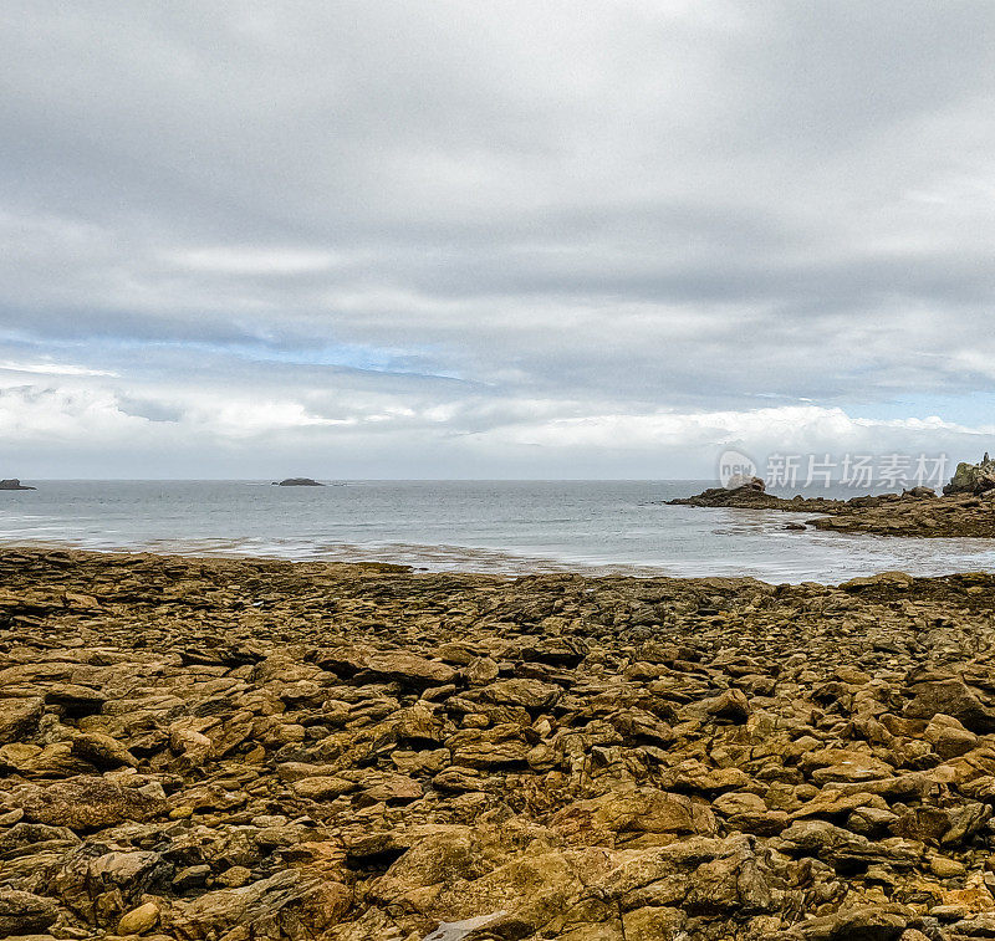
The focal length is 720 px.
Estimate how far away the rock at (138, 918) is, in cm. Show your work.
Edges: (117, 933), (159, 909)
Physical span ≈ 34.2 cm
Span in the image = √((159 - 117)² + (933 - 909)²) = 48 px
Distance from the camera = focal length × physical span / span in the image = 720 × 34.2 / 48 = 513.0 cm
